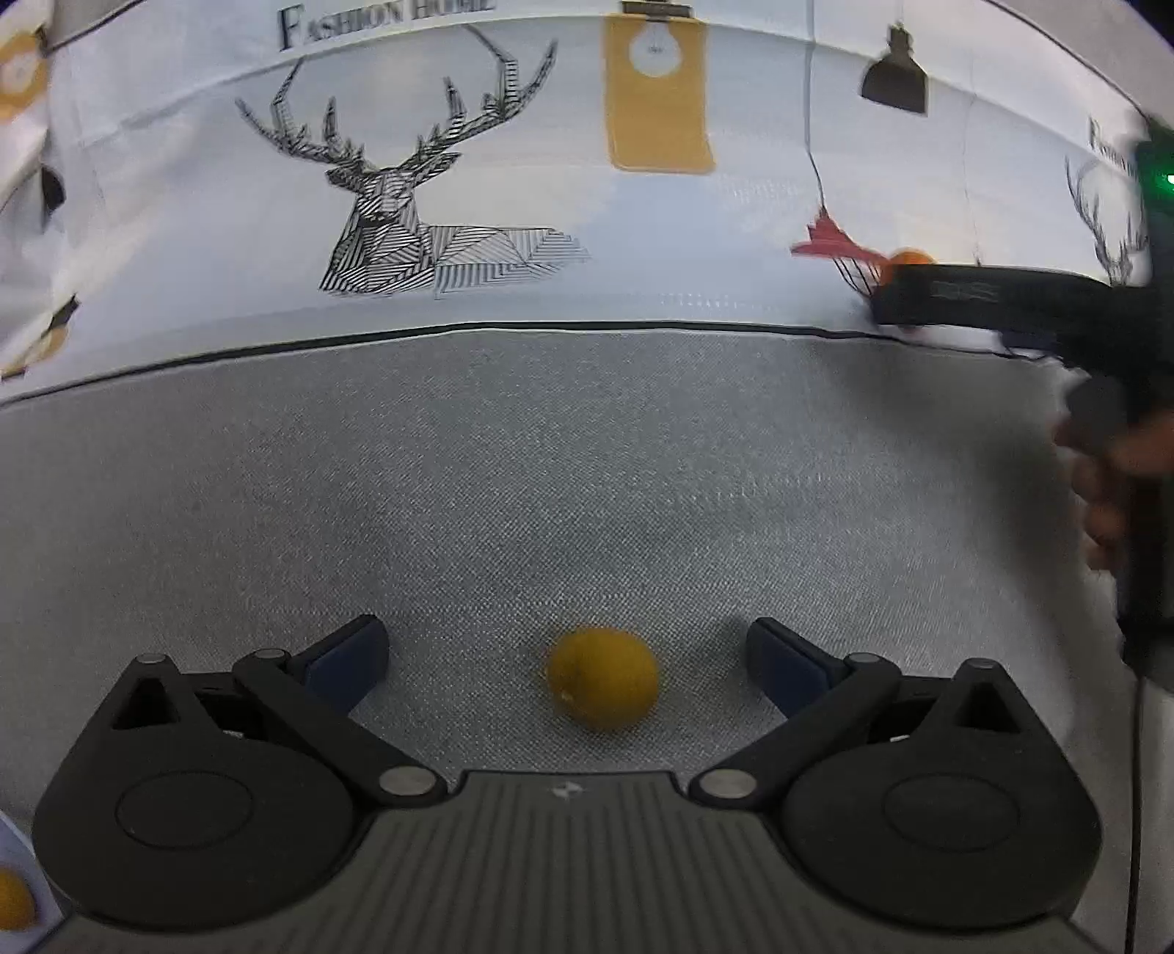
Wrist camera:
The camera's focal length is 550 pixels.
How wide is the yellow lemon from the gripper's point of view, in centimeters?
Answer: 3 centimetres
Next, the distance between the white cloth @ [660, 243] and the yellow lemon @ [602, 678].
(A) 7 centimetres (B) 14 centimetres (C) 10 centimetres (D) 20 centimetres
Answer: D
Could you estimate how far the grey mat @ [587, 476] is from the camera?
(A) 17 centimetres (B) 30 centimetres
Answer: A
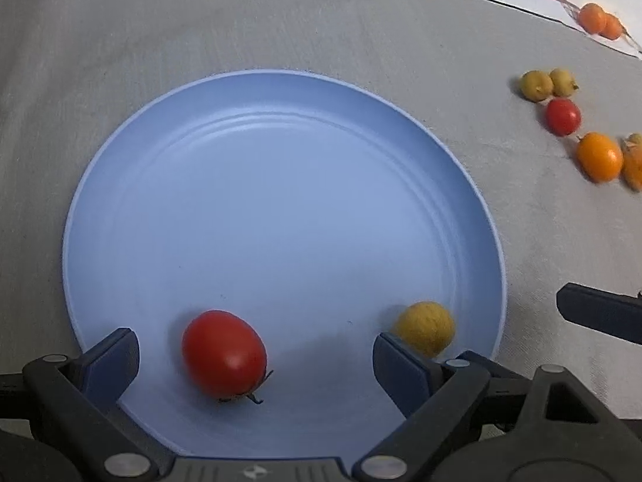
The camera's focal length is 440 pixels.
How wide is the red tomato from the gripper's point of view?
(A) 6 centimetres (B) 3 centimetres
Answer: B
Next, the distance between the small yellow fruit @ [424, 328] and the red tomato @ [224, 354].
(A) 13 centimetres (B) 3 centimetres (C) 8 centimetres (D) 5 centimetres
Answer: C
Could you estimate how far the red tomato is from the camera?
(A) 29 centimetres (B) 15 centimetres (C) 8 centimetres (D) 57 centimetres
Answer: B
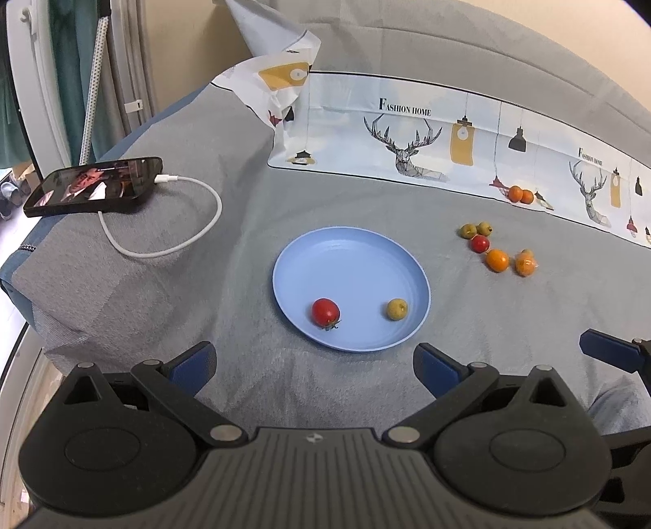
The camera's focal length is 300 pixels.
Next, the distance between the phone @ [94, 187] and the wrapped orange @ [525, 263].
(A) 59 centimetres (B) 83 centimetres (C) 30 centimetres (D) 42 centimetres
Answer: A
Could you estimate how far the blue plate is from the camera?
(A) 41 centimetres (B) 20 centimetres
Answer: A
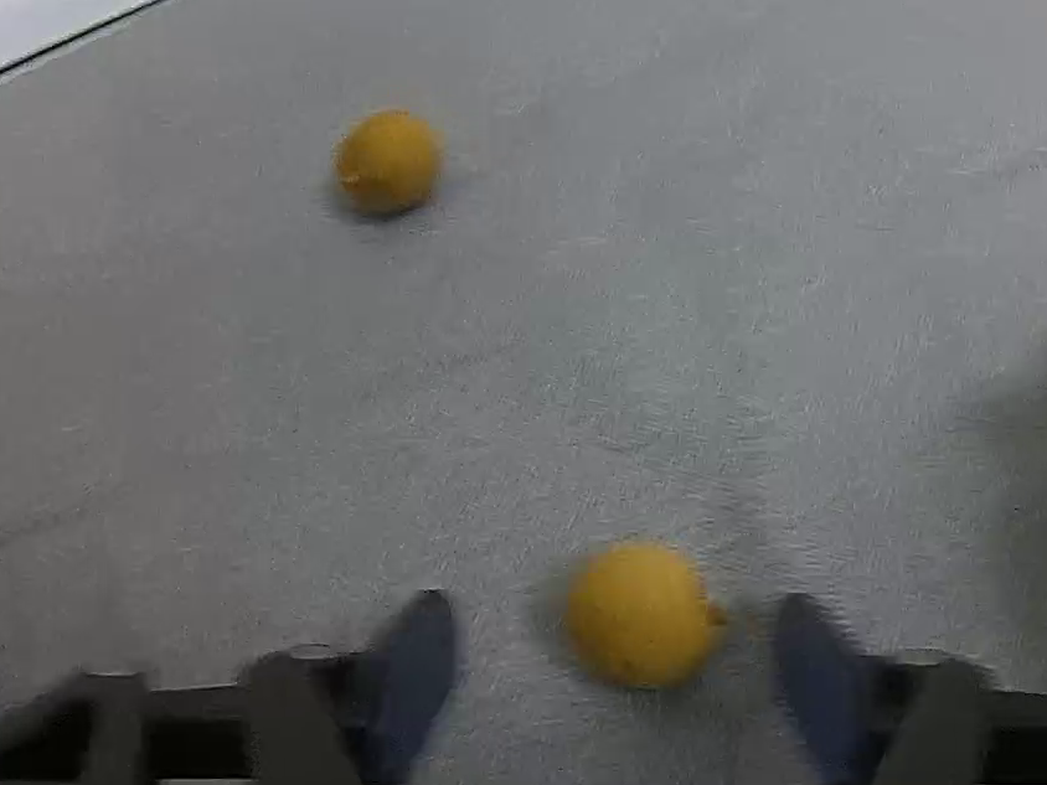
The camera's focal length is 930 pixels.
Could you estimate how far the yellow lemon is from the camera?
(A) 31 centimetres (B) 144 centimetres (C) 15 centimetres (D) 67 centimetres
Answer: C
